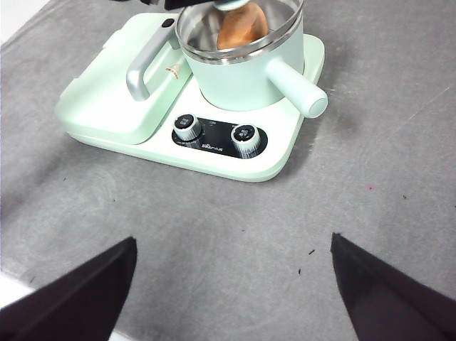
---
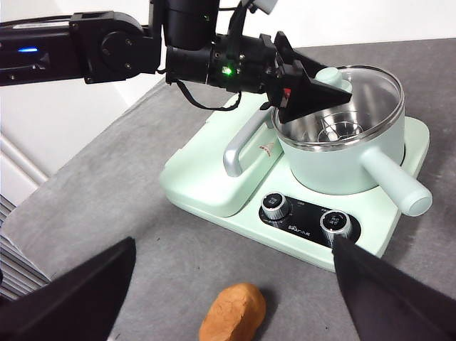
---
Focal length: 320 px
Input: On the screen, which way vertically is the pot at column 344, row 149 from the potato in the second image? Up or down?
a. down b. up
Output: b. up
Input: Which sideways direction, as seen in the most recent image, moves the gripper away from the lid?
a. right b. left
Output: b. left
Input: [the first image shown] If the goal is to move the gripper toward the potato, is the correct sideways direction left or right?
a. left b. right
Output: b. right
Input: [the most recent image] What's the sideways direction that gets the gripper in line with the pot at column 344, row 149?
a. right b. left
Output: a. right
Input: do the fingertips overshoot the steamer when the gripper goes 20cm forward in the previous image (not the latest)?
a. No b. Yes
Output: a. No
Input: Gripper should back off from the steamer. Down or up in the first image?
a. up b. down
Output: b. down
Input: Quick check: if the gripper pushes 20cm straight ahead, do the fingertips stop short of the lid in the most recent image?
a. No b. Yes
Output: b. Yes
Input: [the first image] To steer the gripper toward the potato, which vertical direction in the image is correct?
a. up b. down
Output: a. up
